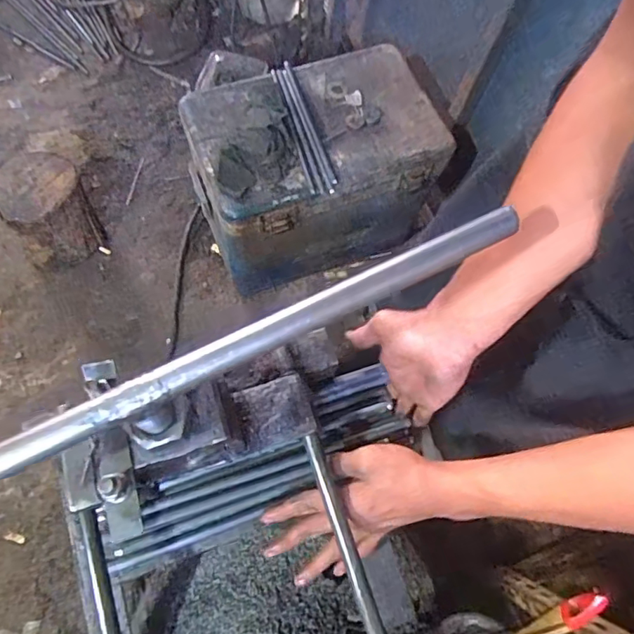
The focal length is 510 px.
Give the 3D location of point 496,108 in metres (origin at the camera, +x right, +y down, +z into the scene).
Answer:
(0.364, -0.425, 1.078)

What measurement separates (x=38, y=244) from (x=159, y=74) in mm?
725

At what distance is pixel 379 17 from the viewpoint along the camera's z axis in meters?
1.543

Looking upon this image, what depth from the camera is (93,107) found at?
1.502 meters

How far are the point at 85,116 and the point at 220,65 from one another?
16.80 inches

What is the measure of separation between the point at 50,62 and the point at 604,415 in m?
1.706

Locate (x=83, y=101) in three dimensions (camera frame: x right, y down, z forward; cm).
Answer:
(-69.0, -63.6, 149.9)

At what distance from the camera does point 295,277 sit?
1.317 m

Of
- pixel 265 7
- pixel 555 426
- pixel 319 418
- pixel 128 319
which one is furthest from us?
pixel 265 7

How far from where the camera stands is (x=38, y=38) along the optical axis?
1561 mm

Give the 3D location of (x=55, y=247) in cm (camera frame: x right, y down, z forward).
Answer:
(-62.3, -16.4, 119.2)

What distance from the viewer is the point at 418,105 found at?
42.09 inches

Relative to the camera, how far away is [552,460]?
0.395 m

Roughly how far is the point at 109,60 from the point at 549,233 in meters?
1.616

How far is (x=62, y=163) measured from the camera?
1.202 metres

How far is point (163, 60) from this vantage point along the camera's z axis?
159.2cm

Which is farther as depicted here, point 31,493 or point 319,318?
point 31,493

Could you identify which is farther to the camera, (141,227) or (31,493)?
(141,227)

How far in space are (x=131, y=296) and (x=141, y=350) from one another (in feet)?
0.449

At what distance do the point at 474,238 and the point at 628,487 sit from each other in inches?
7.94

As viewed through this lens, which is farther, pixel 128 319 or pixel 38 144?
pixel 38 144

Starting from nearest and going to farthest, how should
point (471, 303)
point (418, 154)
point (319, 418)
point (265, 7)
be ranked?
point (471, 303) < point (319, 418) < point (418, 154) < point (265, 7)

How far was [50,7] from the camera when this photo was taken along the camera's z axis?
5.295ft
